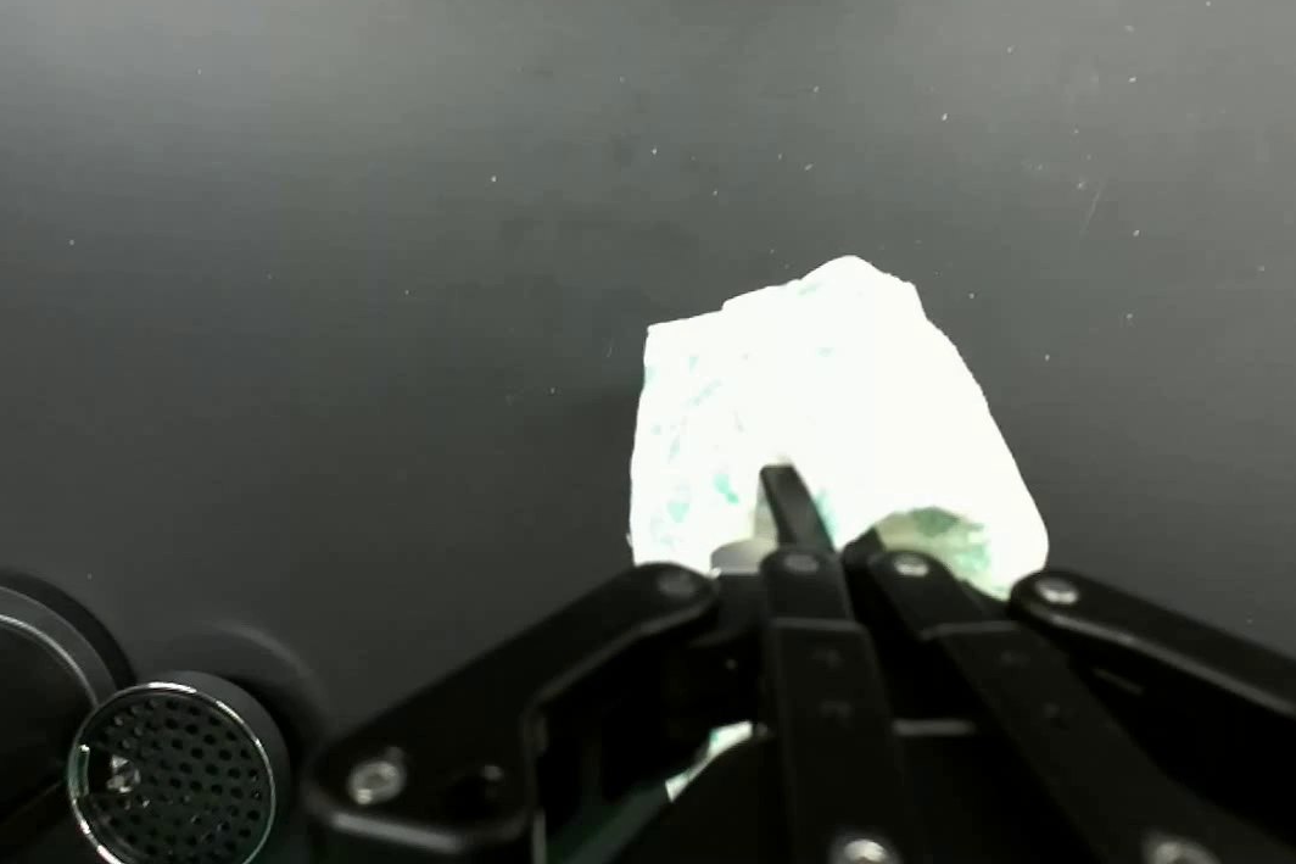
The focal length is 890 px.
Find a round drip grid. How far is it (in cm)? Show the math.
Location: (178, 762)
Edge pixels: (67, 768), (288, 768)
Size in pixels = 288 − 67 = 221 px
Actual size ≈ 9.3 cm
Distance from the camera = focal length × actual size / size in pixels = 890 × 9.3 / 221 = 37.5 cm
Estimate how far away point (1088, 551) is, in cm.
36.1
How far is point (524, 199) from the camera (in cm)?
35.7
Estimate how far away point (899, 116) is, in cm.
34.4
